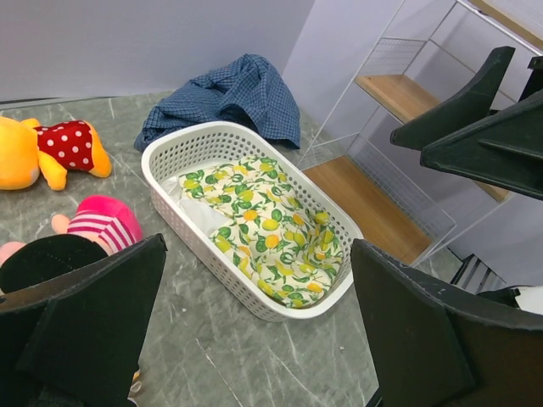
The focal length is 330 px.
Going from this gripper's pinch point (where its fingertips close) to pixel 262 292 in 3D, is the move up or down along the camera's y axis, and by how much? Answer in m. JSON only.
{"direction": "down", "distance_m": 0.090}

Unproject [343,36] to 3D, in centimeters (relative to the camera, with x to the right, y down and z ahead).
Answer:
(18.1, -42.3, 82.1)

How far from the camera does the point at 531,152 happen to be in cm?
20.4

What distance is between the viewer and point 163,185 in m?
0.531

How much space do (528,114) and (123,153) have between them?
0.564 metres

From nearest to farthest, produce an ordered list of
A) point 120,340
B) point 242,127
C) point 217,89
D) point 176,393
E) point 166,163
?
point 120,340 < point 176,393 < point 166,163 < point 242,127 < point 217,89

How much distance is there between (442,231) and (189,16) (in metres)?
0.712

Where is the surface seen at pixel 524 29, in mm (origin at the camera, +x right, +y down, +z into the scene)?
(302, -210, 391)

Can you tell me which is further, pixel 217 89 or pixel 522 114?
pixel 217 89

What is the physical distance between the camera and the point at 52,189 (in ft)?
1.594

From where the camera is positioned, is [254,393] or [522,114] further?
[254,393]

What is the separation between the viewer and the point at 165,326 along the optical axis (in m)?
0.427

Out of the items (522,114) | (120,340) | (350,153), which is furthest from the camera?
(350,153)

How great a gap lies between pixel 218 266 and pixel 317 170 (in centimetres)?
38.0

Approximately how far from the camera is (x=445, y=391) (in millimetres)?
72

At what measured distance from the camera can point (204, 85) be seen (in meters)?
0.774

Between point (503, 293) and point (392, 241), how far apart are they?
0.227m

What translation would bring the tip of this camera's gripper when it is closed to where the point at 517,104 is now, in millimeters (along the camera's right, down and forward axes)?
(159, -80, 54)

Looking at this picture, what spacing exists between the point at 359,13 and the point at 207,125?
489mm

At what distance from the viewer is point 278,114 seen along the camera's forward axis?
2.454 ft

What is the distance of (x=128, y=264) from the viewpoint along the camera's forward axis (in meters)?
0.113

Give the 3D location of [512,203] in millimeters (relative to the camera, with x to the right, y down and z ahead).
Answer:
(514, -4, 696)

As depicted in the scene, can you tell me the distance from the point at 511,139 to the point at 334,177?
55.0 centimetres

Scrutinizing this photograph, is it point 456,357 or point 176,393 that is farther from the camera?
point 176,393

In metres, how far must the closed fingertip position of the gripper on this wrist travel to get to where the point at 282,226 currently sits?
0.351

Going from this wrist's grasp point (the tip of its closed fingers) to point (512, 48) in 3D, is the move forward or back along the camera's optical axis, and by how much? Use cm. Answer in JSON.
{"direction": "forward", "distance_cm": 12.6}

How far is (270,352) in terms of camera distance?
45.8cm
